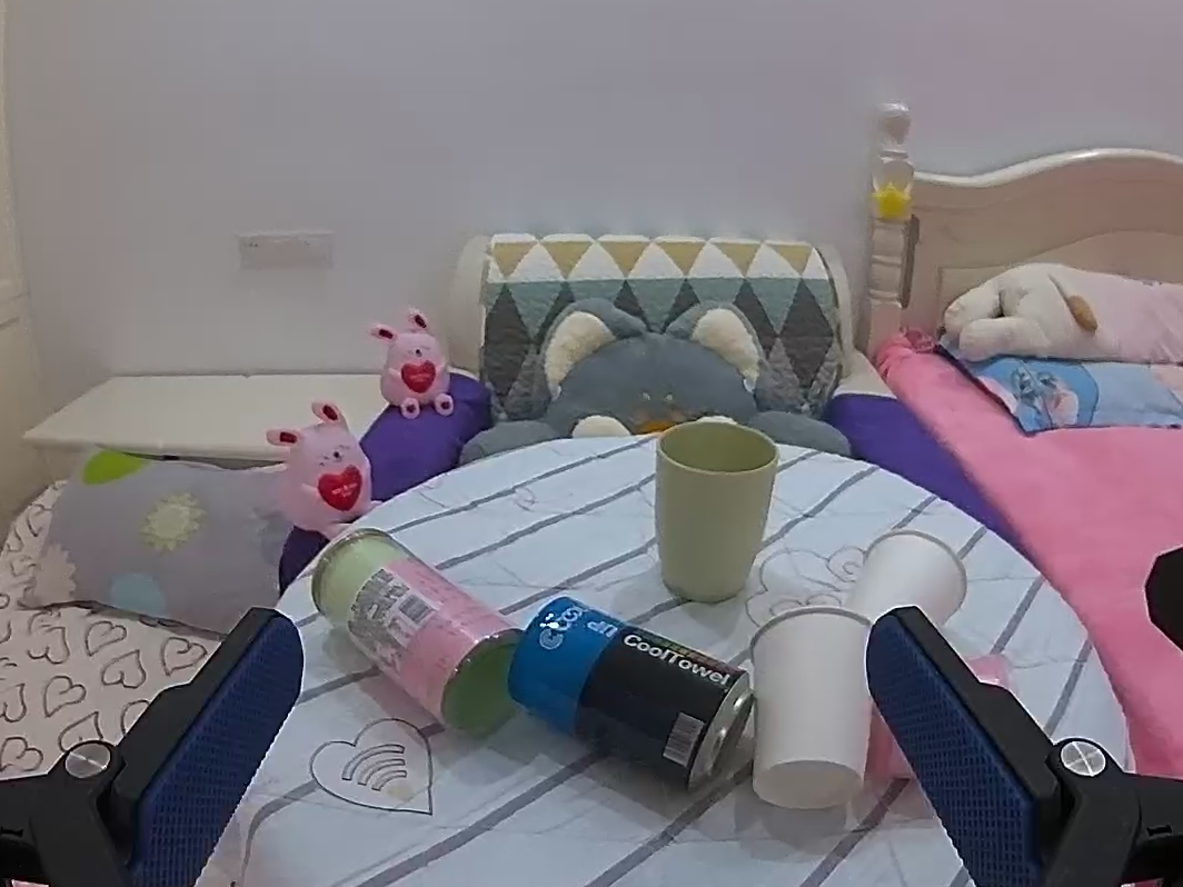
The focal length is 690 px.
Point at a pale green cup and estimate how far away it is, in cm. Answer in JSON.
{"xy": [708, 515], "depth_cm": 40.6}
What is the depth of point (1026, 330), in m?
1.084
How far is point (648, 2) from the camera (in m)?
1.152
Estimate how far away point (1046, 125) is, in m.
1.153
